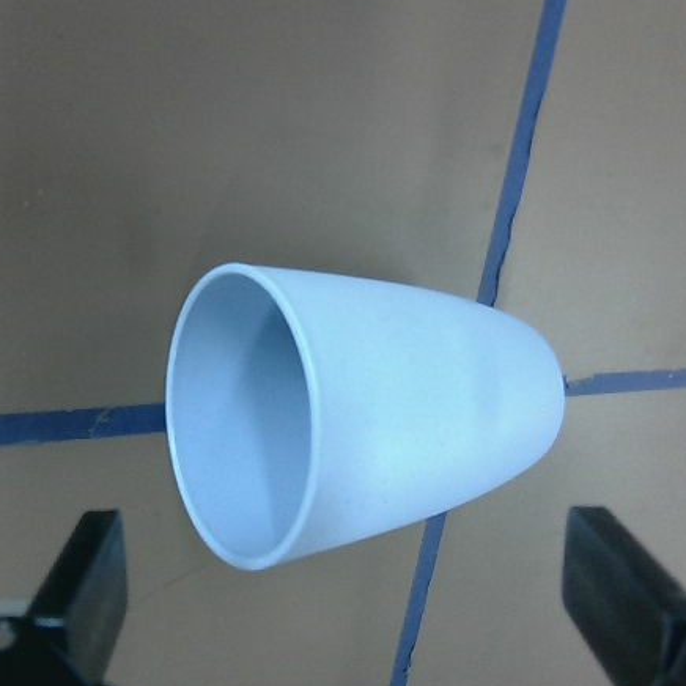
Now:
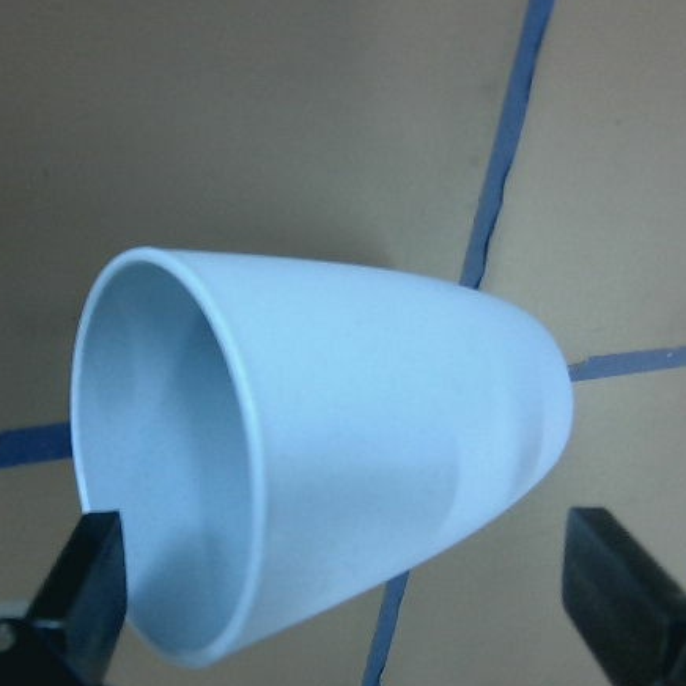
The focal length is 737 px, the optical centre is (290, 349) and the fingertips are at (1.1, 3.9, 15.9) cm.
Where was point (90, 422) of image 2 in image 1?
[181, 402]
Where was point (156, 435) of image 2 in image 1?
[232, 412]
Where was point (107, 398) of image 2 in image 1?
[196, 382]
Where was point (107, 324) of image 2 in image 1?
[199, 324]
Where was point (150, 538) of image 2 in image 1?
[226, 490]
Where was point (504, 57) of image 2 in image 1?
[507, 124]
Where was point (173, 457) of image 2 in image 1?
[243, 433]
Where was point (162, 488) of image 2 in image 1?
[234, 457]
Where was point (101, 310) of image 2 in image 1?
[195, 312]
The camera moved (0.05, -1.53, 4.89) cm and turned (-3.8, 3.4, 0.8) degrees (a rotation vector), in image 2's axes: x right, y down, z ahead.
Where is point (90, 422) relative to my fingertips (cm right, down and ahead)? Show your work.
Same point in image 1: (181, 402)
Lens distortion: small
Without the rotation = (181, 402) rotated by (3.8, -3.4, -0.8) degrees = (137, 355)
Disparity in y = 355 - 422 = -67 px
Pixels from centre = 355 - 349 = 6 px
Depth = (focal length · move down - pixels from centre · move ahead) / disparity = (737 · (-1.53) - 6 · 4.89) / (-67) = (-1127.61 - 29.34) / (-67) = -1156.95 / (-67) = 17.3 cm
Right of the camera = (x - centre x) · depth / focal length = (90 - 290) · 17.3 / 737 = -4.7 cm
Down from the camera = (y - centre y) · depth / focal length = (422 - 349) · 17.3 / 737 = 1.7 cm
Offset = (right, down, depth) - fingertips = (-4.7, 1.7, 17.3) - (1.1, 3.9, 15.9) = (-5.8, -2.2, 1.4) cm
Would the fingertips close on that exact spot? no
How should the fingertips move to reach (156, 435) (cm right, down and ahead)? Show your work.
Same point in image 1: (232, 412)
Lens distortion: small
Without the rotation = (232, 412) rotated by (3.8, -3.4, -0.8) degrees = (189, 364)
Disparity in y = 364 - 435 = -71 px
Pixels from centre = 364 - 349 = 15 px
Depth = (focal length · move down - pixels from centre · move ahead) / disparity = (737 · (-1.53) - 15 · 4.89) / (-71) = (-1127.61 - 73.35) / (-71) = -1200.96 / (-71) = 16.9 cm
Right of the camera = (x - centre x) · depth / focal length = (156 - 290) · 16.9 / 737 = -3.1 cm
Down from the camera = (y - centre y) · depth / focal length = (435 - 349) · 16.9 / 737 = 2.0 cm
Offset = (right, down, depth) - fingertips = (-3.1, 2.0, 16.9) - (1.1, 3.9, 15.9) = (-4.2, -1.9, 1.0) cm
Would the fingertips close on that exact spot? maybe
